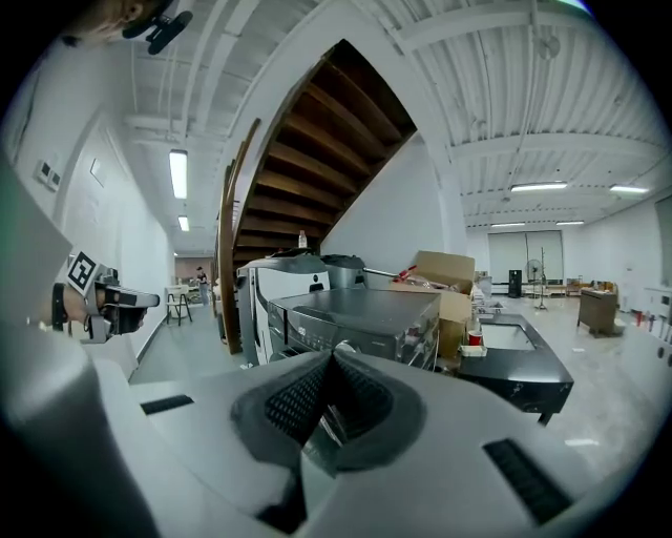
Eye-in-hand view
What's the z-distance of the surface at (254, 152) from the camera? In m, please. Number only.
1.20

Between the surface at (464, 165) and the surface at (416, 352), which is nearer the lens?
surface at (416, 352)

Depth-wise, which is further back, the surface at (361, 187) or the surface at (293, 187)?
surface at (361, 187)

What's the range from the camera to the surface at (428, 153)? In m, please. Number only.
1.31

how far is it the surface at (428, 153) to the surface at (254, 152)
In m, please. Number only.
1.76

